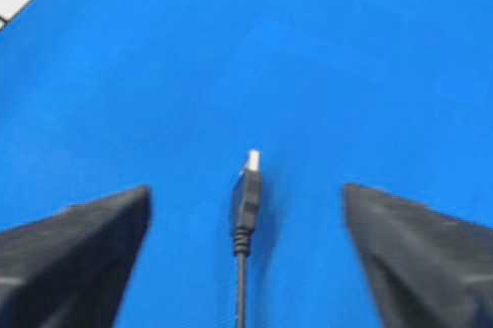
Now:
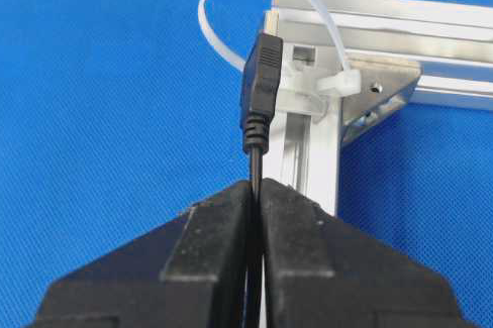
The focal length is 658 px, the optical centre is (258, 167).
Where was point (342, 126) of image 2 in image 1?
out of view
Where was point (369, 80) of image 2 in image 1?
out of view
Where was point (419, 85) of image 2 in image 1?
out of view
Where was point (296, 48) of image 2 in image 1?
out of view
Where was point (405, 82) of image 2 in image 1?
out of view
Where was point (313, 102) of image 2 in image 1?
out of view
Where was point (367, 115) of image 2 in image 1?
out of view
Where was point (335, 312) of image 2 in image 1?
on the gripper
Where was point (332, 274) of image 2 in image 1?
on the gripper
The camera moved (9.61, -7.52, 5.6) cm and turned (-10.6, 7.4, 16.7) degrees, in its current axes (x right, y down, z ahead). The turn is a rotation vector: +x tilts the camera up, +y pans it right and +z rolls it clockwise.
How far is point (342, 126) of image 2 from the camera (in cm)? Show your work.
In image 1: out of view, so can't triangulate
Depth ≈ 21.9 cm
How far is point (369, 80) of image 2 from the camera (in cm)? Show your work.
In image 1: out of view, so can't triangulate
Depth ≈ 22.6 cm
